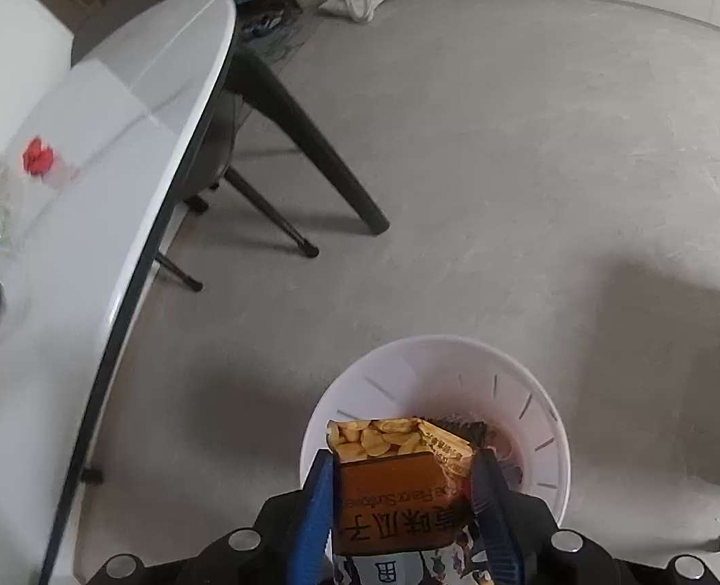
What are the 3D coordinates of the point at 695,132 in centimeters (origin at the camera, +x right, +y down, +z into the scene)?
(96.1, -53.0, 89.5)

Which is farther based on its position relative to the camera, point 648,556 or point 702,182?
point 702,182

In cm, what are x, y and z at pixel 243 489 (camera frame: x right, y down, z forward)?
(-30.3, 48.0, 94.6)

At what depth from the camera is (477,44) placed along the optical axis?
132.9cm

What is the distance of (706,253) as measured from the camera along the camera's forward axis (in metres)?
0.764

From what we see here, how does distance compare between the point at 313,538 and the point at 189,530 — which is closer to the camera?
the point at 313,538

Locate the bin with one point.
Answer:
[529,398]

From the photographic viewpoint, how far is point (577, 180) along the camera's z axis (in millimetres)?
968

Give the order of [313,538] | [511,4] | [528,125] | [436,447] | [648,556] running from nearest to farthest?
[313,538], [436,447], [648,556], [528,125], [511,4]

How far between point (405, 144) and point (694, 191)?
2.749 feet

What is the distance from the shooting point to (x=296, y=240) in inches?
43.61

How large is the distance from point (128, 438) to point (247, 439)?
0.507 meters

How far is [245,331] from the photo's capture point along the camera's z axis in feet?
3.724

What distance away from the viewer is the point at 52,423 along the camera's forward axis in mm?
225

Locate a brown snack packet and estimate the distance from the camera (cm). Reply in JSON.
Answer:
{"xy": [385, 502], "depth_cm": 9.9}

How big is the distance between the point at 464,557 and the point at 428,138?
48.62 inches

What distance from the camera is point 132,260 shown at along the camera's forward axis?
0.254 meters

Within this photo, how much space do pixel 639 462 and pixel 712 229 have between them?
62.3 centimetres

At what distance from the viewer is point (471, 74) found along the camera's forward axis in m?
1.263
